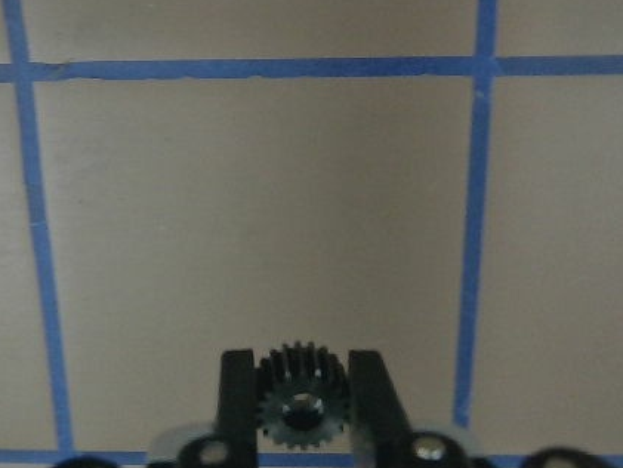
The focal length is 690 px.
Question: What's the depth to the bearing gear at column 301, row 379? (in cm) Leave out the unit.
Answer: 14.1

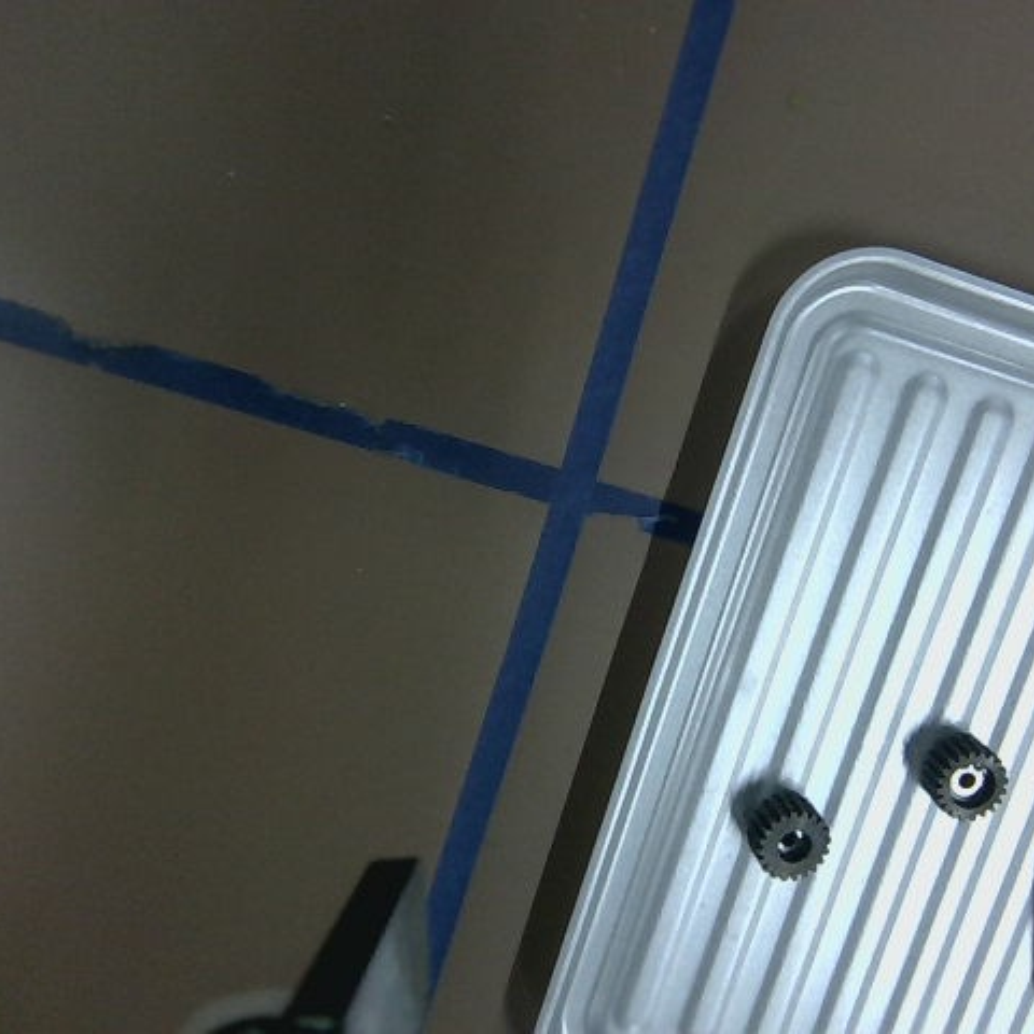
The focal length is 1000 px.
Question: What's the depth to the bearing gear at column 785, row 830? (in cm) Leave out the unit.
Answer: 27.4

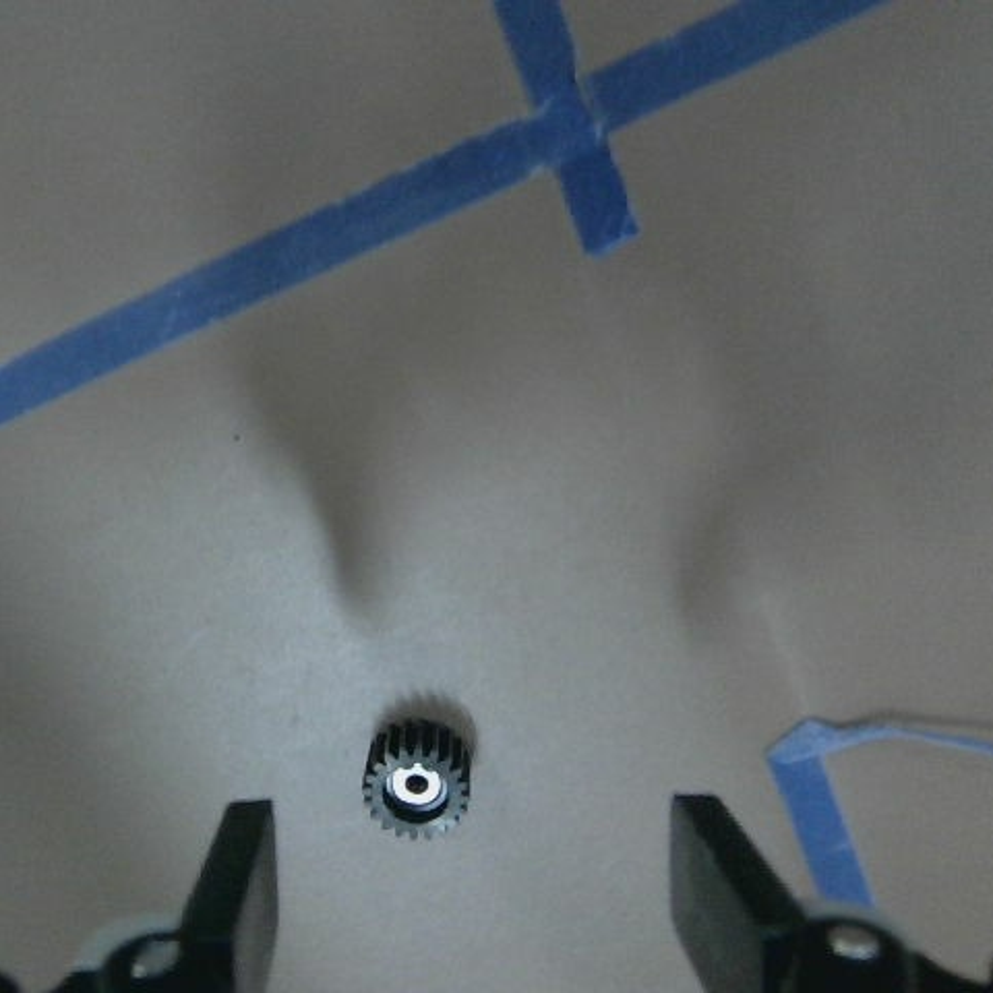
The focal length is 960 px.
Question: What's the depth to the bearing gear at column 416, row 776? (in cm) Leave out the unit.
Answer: 19.5

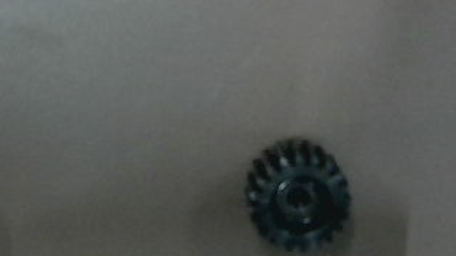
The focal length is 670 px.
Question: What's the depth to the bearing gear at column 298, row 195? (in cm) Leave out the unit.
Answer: 14.4

